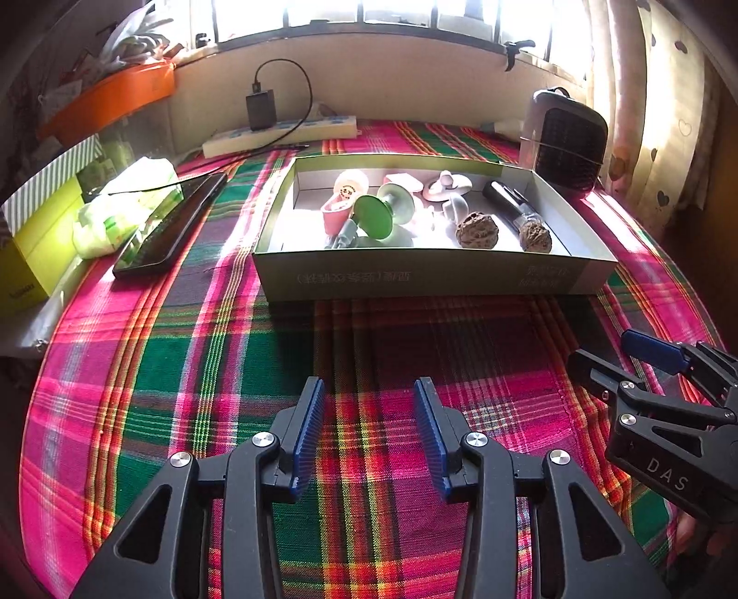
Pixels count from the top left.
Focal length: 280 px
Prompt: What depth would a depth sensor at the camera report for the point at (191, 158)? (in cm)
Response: roughly 38.0 centimetres

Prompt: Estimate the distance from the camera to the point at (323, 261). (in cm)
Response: roughly 13.8 centimetres

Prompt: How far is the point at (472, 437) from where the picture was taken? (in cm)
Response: roughly 7.5 centimetres

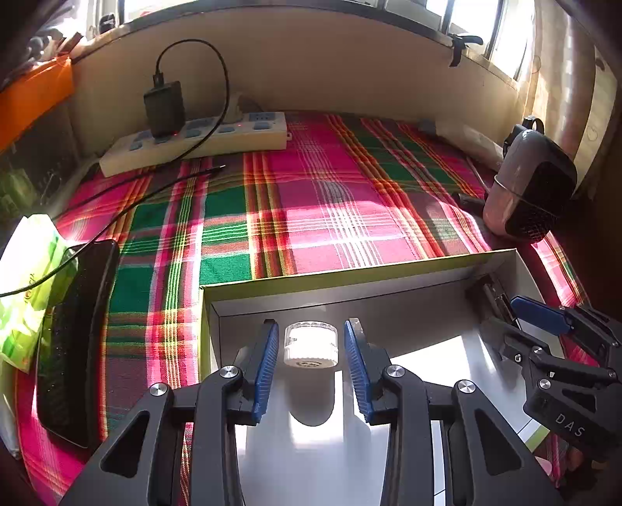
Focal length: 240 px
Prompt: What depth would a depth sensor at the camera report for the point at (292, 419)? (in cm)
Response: roughly 10.6 centimetres

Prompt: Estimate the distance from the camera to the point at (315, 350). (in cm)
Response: roughly 10.5 centimetres

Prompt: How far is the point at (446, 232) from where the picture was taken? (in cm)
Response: roughly 20.7 centimetres

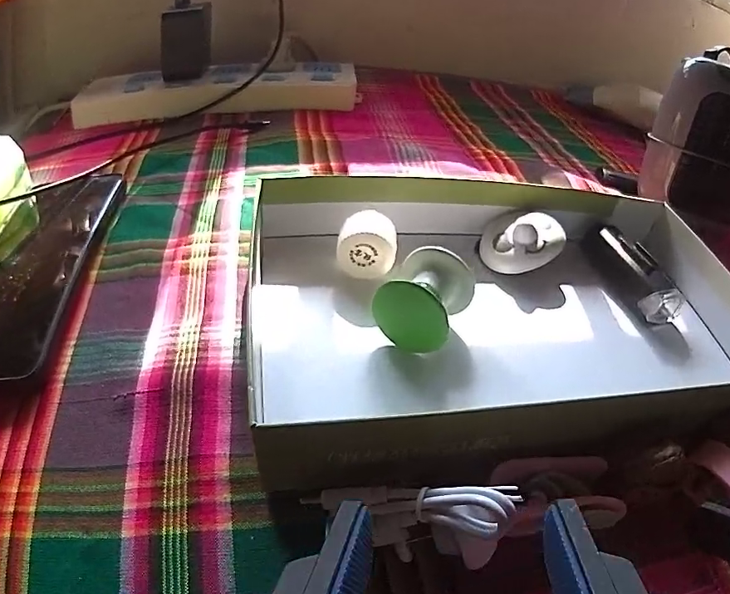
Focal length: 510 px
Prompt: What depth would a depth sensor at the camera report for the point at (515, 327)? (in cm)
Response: roughly 22.6 centimetres

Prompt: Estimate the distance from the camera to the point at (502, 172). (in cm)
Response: roughly 35.8 centimetres

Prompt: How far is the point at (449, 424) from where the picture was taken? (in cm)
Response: roughly 14.5 centimetres

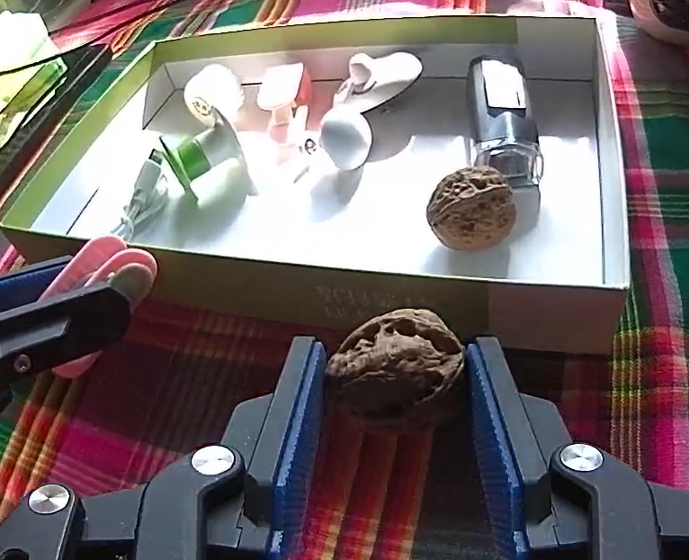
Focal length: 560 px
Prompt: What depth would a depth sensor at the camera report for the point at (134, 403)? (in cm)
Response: roughly 18.7 centimetres

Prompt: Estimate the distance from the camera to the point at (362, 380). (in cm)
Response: roughly 11.4 centimetres

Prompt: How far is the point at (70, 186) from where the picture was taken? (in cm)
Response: roughly 24.6 centimetres

